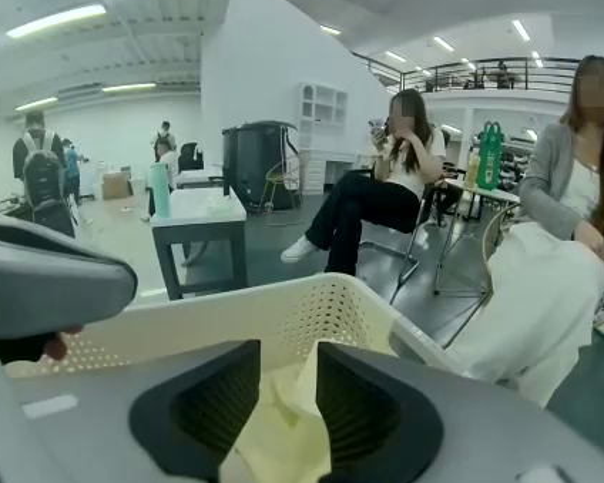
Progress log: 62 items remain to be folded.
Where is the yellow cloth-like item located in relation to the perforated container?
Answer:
The yellow cloth-like item is in the perforated container.
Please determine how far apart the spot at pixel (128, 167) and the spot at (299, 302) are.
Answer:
19.5 feet
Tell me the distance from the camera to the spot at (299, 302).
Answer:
0.8 feet
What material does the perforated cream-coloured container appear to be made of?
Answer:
Moulded plastic
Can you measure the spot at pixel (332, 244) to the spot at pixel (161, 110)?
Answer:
17.5 feet
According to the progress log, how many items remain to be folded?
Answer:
62 items
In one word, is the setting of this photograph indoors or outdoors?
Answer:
Indoors
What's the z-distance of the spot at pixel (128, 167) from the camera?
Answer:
13.4 feet
